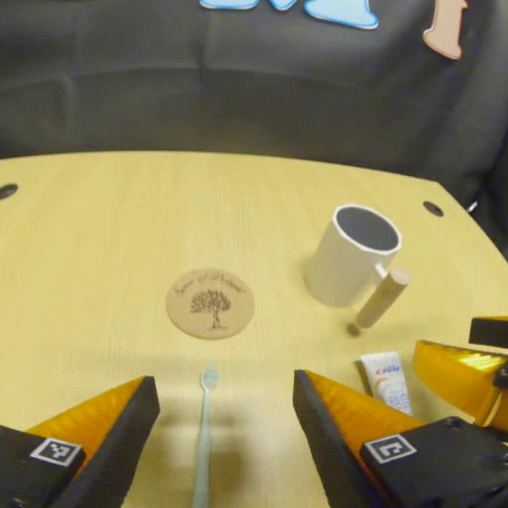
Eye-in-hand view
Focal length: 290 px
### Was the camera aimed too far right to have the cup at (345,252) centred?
No.

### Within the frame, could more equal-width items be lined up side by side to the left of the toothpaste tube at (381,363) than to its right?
Yes.

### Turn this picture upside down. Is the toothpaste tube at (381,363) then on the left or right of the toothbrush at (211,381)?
Left.

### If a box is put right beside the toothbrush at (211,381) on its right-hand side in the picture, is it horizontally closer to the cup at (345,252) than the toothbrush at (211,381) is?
Yes.

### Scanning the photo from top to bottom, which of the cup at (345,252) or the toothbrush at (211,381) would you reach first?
The cup.

